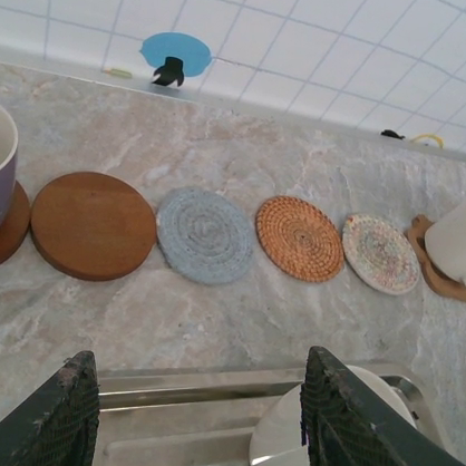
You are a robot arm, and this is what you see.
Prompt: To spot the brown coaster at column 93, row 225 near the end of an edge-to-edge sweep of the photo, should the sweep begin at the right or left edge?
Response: Right.

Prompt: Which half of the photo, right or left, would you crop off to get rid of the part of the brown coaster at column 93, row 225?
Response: Left.

